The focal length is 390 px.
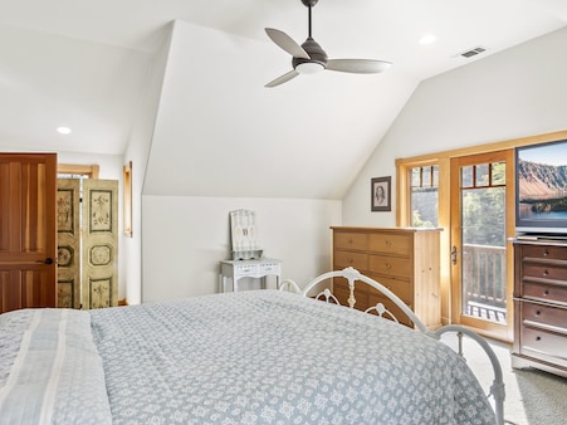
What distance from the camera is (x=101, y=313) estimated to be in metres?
2.11

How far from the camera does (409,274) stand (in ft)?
13.7

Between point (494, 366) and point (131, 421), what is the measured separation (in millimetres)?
1413

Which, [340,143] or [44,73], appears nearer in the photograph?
[44,73]

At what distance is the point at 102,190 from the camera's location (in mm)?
5128

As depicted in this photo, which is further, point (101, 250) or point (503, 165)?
point (101, 250)

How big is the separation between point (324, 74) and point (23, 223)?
10.9 ft

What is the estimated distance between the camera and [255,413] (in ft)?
3.68

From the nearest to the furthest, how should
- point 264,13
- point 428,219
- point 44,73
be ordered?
point 264,13, point 44,73, point 428,219

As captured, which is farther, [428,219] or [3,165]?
[428,219]

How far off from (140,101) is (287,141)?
5.91 feet

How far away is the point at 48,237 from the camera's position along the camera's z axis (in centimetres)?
359

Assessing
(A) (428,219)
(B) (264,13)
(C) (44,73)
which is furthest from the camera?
(A) (428,219)

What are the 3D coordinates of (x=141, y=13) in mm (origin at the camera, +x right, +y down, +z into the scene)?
(-1142, -1596, 3158)

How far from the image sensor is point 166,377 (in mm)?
1272

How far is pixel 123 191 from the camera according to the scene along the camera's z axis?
240 inches

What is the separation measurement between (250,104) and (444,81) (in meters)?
2.23

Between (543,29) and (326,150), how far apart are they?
249 centimetres

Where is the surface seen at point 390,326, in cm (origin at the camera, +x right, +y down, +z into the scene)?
(49, 53, 180)

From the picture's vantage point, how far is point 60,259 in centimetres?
457

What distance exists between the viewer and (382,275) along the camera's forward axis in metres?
4.49

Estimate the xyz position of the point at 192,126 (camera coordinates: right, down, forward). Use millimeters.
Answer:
(-975, -922, 4208)

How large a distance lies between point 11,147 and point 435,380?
20.2 ft
